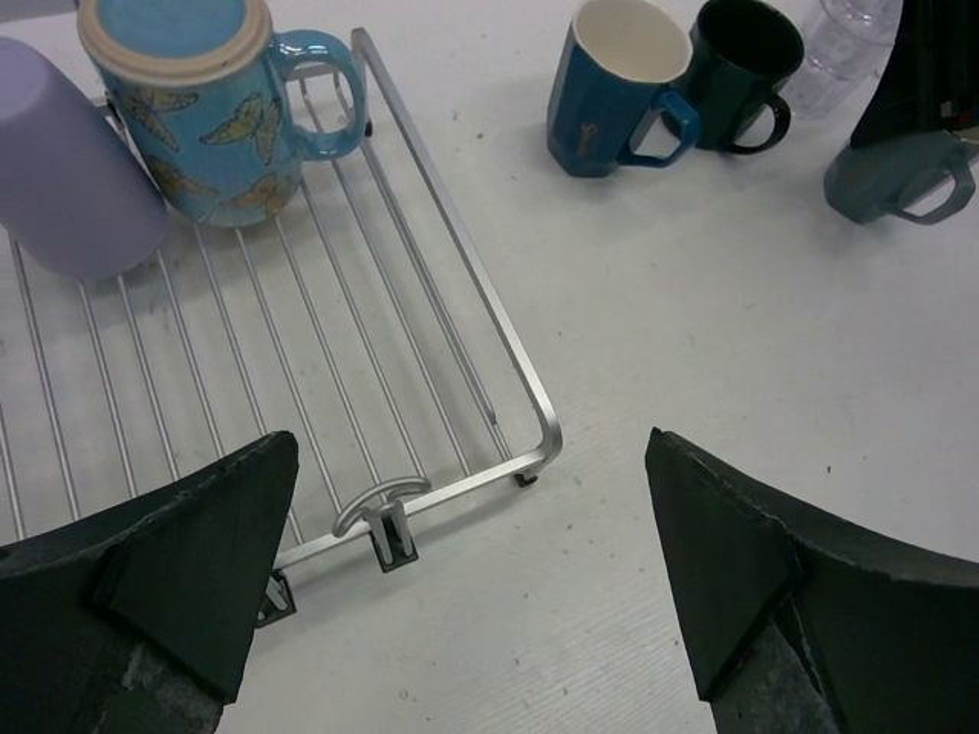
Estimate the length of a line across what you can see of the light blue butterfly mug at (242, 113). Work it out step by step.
True span: about 12.5 cm
Endpoints: (120, 113), (366, 113)
Span in pixels = 366 - 120 = 246 px
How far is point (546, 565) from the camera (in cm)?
36.3
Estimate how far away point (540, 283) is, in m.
0.435
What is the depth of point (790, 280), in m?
0.475
